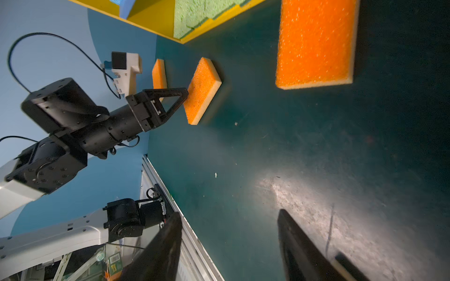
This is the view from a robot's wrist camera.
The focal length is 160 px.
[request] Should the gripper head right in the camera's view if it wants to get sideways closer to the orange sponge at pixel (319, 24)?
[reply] Yes
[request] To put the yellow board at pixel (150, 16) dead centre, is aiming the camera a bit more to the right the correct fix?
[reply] No
